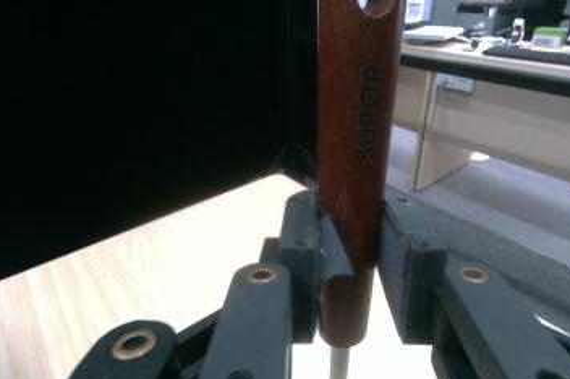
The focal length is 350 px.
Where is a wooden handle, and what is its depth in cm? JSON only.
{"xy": [360, 33], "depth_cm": 7.2}
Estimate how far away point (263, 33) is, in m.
1.343
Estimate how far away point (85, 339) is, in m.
0.438
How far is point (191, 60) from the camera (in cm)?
118.2
